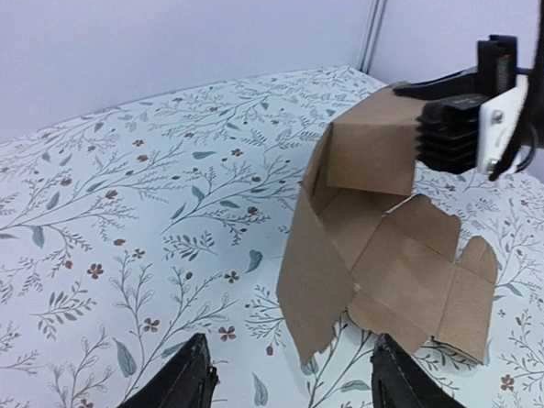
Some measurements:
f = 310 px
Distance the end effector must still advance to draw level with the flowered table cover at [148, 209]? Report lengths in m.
0.212 meters
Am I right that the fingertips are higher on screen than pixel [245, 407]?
Yep
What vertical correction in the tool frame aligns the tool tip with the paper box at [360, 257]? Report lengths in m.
Down: 0.098 meters
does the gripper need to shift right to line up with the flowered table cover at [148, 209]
Nope
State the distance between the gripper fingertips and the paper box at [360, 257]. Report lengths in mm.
217 millimeters
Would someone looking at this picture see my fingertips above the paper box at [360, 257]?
Nope
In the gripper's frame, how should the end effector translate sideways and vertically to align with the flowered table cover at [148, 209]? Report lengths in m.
Left: 0.154 meters; down: 0.063 meters
